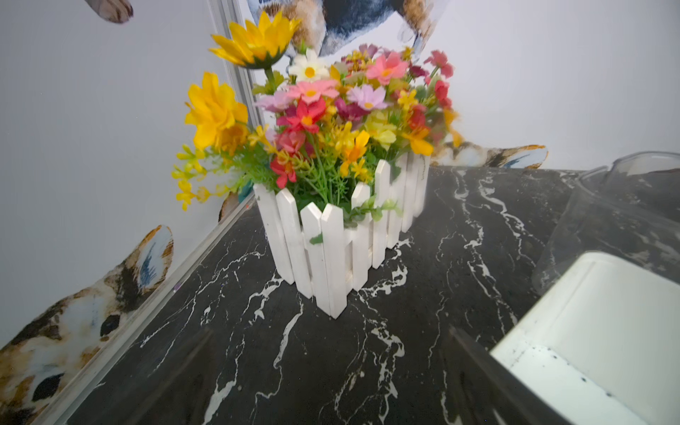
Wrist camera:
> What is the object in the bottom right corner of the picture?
It is a smooth white object with a flat top and rounded corners, though its exact purpose isn't clear.
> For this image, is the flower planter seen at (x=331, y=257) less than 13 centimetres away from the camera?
no
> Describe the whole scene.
A white picket-fence planter full of colorful flowers stands on a black surface with white marble-like veins. Behind it are pale walls decorated with pictures of animals. On the right are a clear transparent container and a white object.
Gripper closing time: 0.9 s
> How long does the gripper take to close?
0.9 seconds
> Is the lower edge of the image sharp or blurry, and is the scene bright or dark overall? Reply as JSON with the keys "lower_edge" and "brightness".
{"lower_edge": "blurry", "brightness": "bright"}
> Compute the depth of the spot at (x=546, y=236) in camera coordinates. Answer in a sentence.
The depth is 28.6 centimetres.
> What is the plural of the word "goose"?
Geese
